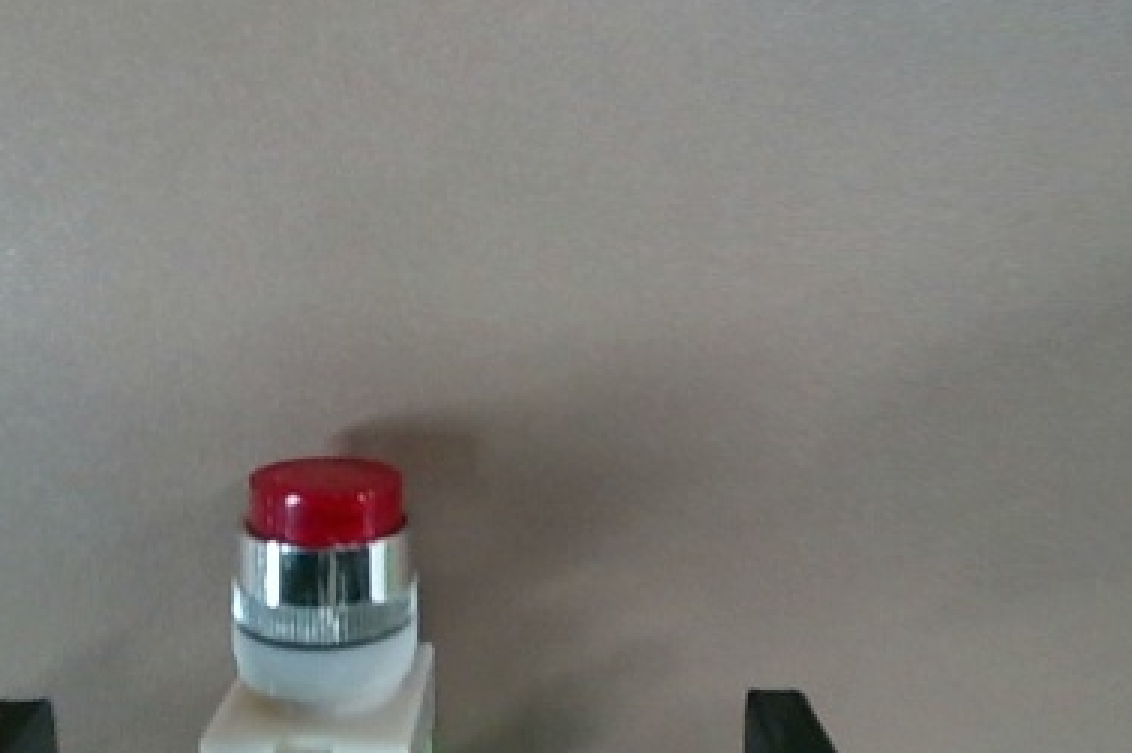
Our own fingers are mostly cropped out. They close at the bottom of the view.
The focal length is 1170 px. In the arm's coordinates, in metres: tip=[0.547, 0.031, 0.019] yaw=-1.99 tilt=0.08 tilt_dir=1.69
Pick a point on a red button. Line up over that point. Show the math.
Red button: pixel (322, 706)
Spot straight below the gripper: (413, 700)
Gap right in the image: about -0.013 m
Gap up in the image: about 0.001 m
Image right, in the arm's axes = (cos(yaw), sin(yaw)) = (cos(-1.99), sin(-1.99)) = (-0.407, -0.913)
Image up, in the arm's axes = (-sin(yaw), cos(yaw)) = (0.913, -0.407)
Move = gap right * image right + gap up * image up = -0.013 * (-0.407, -0.913) + 0.001 * (0.913, -0.407) = (0.006, 0.011) m
Goal = tip + move = (0.547, 0.031) + (0.006, 0.011) = (0.553, 0.042) m
Length of the move = sqrt(0.006^2 + 0.011^2) = 0.013 m
Lined up to begin with (within 0.02 m)? 0.013 < 0.02, so yes
